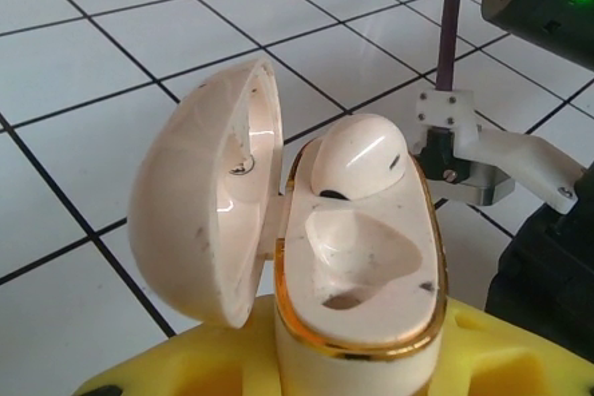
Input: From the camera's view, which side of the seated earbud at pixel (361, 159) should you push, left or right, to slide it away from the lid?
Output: Left
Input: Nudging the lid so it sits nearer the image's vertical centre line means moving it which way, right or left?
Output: Right
